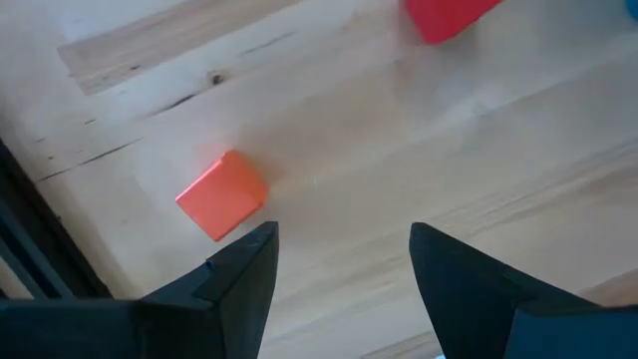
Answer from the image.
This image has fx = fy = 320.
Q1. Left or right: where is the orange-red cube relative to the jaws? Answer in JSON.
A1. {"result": "left"}

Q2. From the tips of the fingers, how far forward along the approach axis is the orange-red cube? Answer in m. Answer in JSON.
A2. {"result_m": 0.040}

